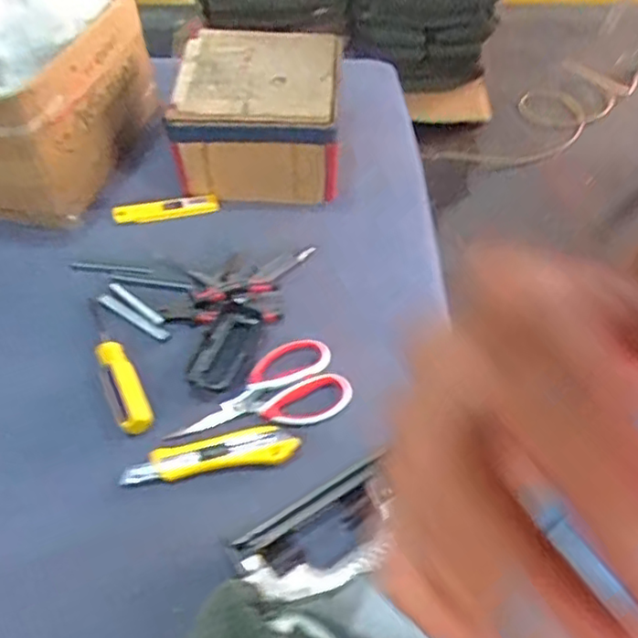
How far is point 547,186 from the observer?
2.124 metres

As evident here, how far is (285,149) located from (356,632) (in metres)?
0.586

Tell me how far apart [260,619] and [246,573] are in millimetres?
165

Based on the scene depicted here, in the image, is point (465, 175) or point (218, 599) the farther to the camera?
point (465, 175)

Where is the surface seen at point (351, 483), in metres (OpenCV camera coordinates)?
(0.031, 0.156, 0.603)

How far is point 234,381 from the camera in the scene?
26.79 inches

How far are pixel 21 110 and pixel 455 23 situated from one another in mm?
1397

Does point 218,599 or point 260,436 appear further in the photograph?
point 260,436

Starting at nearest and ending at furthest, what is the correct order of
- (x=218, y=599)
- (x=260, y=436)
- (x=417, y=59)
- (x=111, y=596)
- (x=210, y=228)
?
(x=218, y=599) → (x=111, y=596) → (x=260, y=436) → (x=210, y=228) → (x=417, y=59)

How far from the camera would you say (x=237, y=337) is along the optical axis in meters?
0.712

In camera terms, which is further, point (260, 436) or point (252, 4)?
point (252, 4)

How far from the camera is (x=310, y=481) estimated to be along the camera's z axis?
25.64 inches

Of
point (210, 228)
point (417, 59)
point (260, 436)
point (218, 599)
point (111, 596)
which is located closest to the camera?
point (218, 599)

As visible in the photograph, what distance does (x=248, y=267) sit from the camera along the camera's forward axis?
2.548ft

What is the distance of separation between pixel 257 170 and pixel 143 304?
0.229 meters

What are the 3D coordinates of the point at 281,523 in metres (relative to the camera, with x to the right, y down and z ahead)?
(-0.034, 0.184, 0.572)

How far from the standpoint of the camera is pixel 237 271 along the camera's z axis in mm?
774

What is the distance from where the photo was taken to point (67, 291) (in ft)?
2.523

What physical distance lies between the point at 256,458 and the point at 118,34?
1.833 feet

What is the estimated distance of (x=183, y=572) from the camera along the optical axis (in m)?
0.583

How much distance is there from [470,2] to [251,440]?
5.144ft

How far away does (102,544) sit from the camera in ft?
1.912

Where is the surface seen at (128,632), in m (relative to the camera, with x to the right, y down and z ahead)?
(-0.166, 0.272, 0.553)
